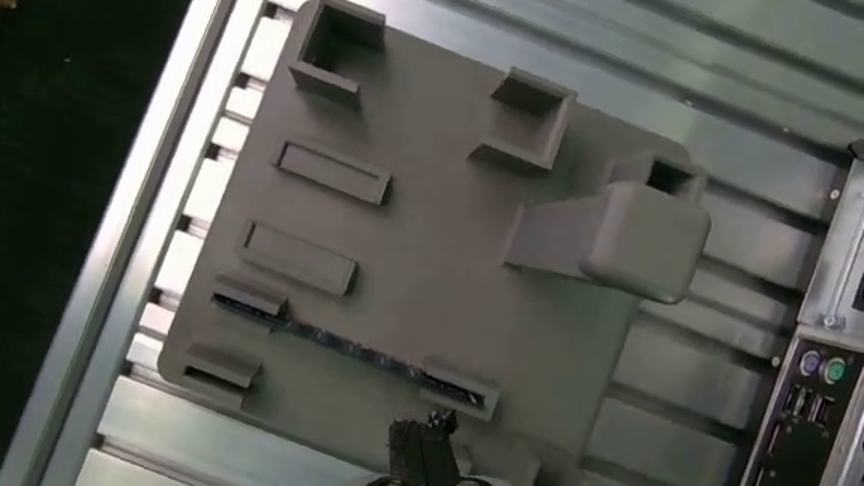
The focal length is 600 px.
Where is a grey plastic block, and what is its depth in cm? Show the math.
Pixel: (441, 324)
Opposite edges: (231, 176), (626, 334)
Span in the image = √((626 - 231)² + (334 - 176)²) = 425 px
Physical span ≈ 21.7 cm
Depth = focal length · physical span / span in the image = 600 · 21.7 / 425 = 30.6 cm
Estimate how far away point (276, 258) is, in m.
0.289
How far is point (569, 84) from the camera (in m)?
0.311
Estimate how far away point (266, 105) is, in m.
0.302
